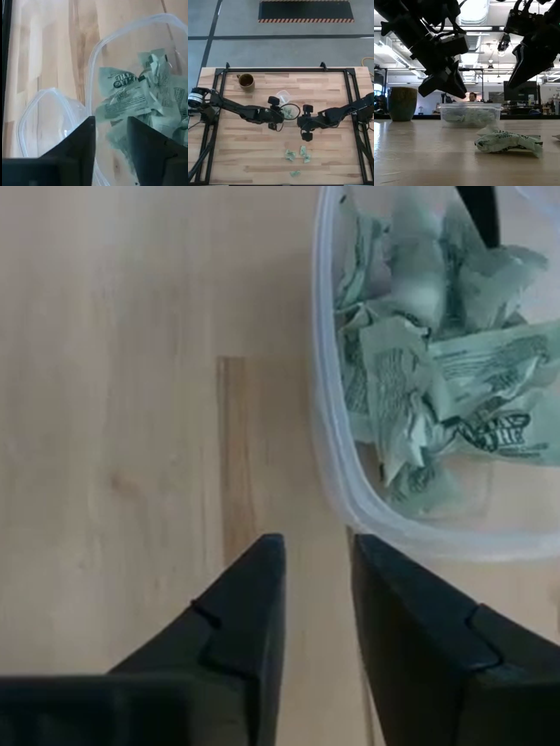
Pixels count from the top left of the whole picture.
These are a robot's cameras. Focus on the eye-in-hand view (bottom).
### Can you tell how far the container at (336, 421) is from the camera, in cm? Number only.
16.7

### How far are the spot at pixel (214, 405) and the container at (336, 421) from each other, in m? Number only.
0.052

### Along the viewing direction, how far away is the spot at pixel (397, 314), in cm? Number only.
19.5

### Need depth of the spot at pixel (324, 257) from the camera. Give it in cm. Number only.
17.8

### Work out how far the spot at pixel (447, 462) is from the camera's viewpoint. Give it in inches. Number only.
7.7

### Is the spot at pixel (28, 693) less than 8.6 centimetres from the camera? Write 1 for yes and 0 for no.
1

